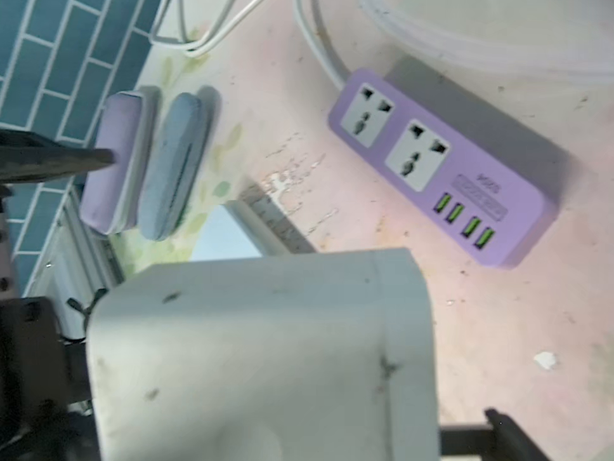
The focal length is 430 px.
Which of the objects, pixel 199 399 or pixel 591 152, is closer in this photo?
pixel 199 399

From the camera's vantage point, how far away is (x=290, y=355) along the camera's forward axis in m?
0.068

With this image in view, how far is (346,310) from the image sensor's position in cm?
6.8

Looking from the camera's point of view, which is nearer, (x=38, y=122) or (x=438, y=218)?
(x=438, y=218)

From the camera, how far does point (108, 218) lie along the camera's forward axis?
53.3 centimetres

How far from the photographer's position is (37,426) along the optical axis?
0.166 meters

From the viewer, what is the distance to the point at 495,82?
270 mm

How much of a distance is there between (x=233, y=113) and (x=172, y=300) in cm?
39.3

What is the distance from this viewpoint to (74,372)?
0.596 feet

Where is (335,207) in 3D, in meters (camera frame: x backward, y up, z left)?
(-0.347, 0.018, -0.024)

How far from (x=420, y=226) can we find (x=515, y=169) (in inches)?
2.74

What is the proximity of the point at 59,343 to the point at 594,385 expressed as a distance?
25.7cm

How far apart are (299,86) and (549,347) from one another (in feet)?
0.886

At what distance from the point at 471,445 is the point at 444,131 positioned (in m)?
0.198

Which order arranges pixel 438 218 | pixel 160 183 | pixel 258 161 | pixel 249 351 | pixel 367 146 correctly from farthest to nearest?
pixel 160 183
pixel 258 161
pixel 367 146
pixel 438 218
pixel 249 351

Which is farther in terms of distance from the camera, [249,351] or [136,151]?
[136,151]

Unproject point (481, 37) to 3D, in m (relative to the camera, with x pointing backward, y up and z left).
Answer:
(-0.277, 0.122, -0.117)

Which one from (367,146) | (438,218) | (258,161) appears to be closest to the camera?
(438,218)

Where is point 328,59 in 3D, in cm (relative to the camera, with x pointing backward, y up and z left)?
(-35.7, 13.7, -1.9)

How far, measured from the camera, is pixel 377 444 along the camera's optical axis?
0.071 metres

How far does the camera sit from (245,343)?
0.225 ft

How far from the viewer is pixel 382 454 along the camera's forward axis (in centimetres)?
7.1
